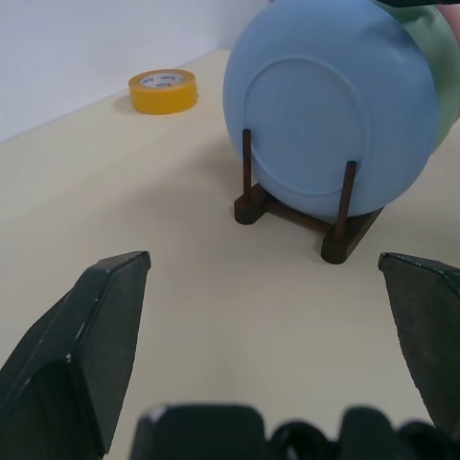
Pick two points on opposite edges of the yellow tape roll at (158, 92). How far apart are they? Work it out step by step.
Actual span ≈ 9.6 cm
Endpoints: (130, 96), (195, 87)
Apparent span = √((195 − 130)² + (96 − 87)²) = 66 px
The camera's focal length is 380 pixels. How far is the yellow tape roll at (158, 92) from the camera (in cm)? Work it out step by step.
Depth = focal length × actual span ÷ apparent span = 380 × 9.6 ÷ 66 = 55.3 cm
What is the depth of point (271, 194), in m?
0.33
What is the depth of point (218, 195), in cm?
37.9
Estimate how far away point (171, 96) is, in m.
0.54
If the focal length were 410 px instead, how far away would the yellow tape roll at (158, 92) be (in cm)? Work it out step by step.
Depth = focal length × actual span ÷ apparent span = 410 × 9.6 ÷ 66 = 59.6 cm
